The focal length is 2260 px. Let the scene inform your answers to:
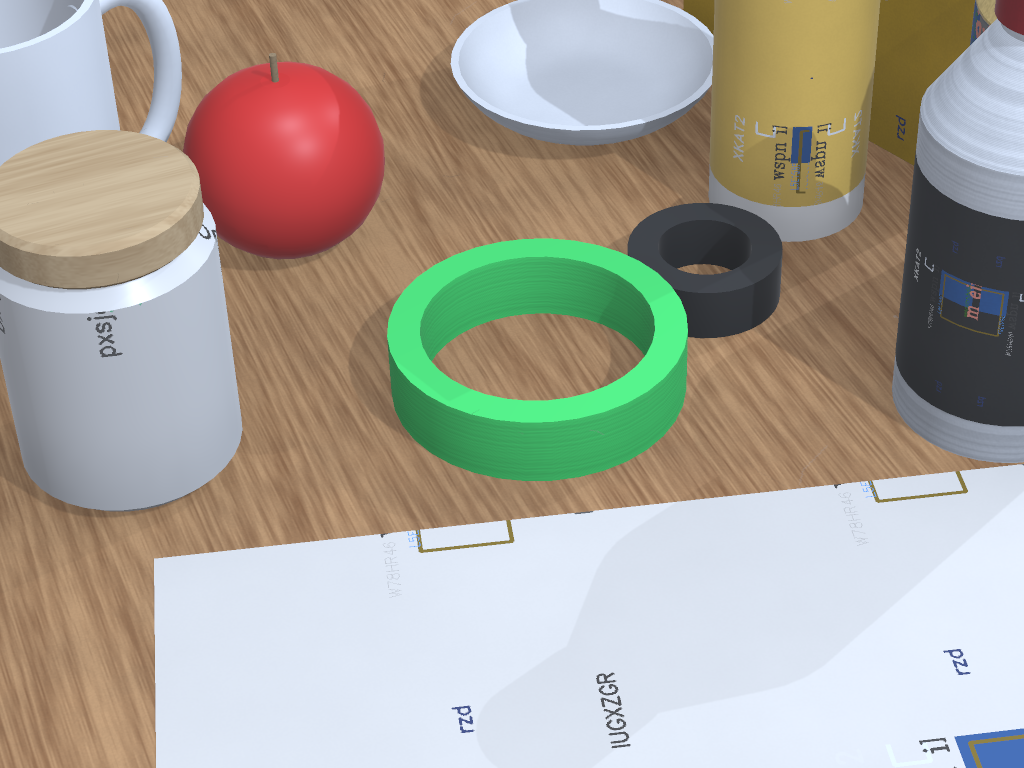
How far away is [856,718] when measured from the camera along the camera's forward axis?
62.6 centimetres

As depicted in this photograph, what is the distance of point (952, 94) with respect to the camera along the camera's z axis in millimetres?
655

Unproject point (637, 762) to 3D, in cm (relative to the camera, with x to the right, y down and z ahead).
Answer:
(3.4, 10.3, 61.6)

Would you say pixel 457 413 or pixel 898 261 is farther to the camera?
pixel 898 261

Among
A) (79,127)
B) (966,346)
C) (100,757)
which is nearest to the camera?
(100,757)

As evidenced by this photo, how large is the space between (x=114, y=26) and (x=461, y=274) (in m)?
0.259

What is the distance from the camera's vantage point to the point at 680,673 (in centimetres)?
64.1

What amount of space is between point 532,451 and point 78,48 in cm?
19.4

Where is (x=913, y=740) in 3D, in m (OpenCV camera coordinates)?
(0.110, 0.098, 0.620)

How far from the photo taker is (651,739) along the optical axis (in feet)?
2.042

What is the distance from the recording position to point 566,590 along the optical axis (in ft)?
2.194

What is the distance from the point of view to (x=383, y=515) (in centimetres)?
69.7

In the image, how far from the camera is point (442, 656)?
0.649 meters

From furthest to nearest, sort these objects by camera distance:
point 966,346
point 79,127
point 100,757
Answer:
point 79,127
point 966,346
point 100,757

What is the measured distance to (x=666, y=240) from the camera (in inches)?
30.70

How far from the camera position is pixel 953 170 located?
0.654 m

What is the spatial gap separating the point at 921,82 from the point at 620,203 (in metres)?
0.117

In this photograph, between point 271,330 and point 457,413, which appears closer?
point 457,413

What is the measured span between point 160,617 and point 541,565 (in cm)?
11.4

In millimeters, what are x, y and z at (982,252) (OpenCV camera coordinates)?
(138, -39, 662)

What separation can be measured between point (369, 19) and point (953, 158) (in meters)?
0.347

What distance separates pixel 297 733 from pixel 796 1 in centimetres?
29.3

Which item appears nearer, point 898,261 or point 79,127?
point 79,127
